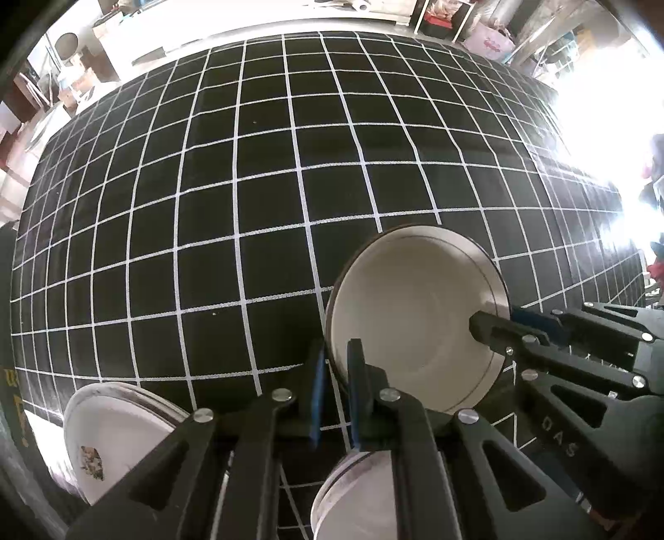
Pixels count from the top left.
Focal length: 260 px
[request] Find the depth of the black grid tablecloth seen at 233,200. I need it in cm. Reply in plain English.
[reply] The camera is 17 centimeters from the black grid tablecloth seen at 233,200.
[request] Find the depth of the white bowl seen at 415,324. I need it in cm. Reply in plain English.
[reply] The camera is 14 centimeters from the white bowl seen at 415,324.
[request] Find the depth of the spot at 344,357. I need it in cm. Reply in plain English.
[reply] The camera is 12 centimeters from the spot at 344,357.
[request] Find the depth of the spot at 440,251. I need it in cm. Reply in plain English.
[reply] The camera is 14 centimeters from the spot at 440,251.
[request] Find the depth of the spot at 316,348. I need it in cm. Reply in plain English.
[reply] The camera is 11 centimeters from the spot at 316,348.
